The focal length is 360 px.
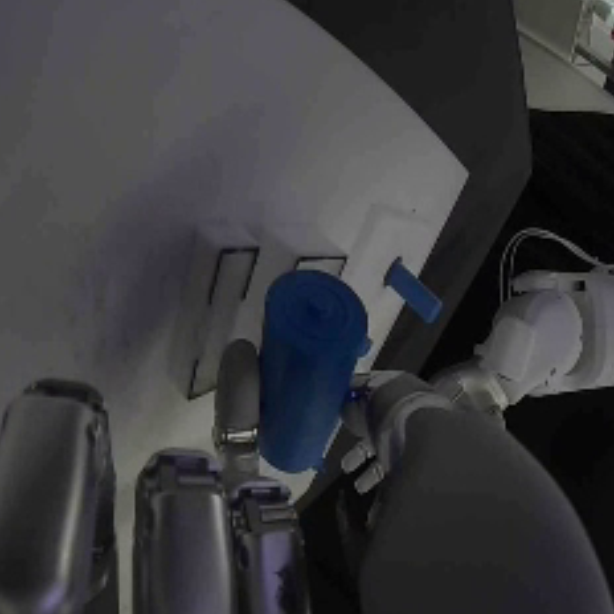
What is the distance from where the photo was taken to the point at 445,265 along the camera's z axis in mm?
437

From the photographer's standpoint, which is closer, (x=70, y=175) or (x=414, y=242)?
(x=70, y=175)

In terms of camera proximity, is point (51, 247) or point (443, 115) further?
point (443, 115)

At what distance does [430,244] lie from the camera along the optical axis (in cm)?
32.4

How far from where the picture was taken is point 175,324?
13.0cm

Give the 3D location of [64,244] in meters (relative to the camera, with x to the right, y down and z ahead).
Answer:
(-0.062, -0.016, 0.083)

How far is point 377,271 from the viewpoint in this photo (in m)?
0.250

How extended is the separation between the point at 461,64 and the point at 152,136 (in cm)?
20.0

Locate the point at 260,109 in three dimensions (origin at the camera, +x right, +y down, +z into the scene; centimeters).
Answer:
(-1.5, -5.3, 11.6)

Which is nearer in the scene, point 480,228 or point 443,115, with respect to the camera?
point 443,115

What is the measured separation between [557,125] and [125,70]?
162.1 centimetres

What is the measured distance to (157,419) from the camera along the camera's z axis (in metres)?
0.145

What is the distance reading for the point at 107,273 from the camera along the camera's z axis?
0.097 meters

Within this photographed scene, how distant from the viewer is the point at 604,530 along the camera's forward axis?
29.10 inches

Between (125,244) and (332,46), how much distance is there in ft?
0.300

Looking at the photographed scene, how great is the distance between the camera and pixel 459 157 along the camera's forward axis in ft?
0.924

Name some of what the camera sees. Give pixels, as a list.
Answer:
- cylinder (308,366)

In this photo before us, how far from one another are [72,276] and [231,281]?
5.4 cm
